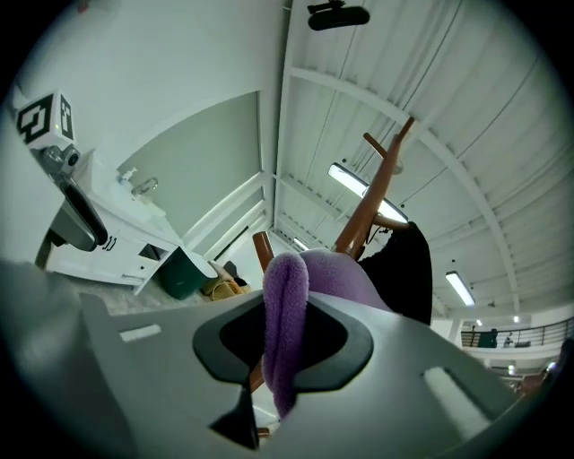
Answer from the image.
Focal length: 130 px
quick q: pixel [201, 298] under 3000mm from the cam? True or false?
True.
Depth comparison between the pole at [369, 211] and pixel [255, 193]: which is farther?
Pixel [255, 193].
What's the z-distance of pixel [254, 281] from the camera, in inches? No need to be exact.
177in.
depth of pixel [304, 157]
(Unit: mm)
2081mm.
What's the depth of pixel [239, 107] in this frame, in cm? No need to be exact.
130cm.
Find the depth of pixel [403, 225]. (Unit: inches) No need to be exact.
7in.
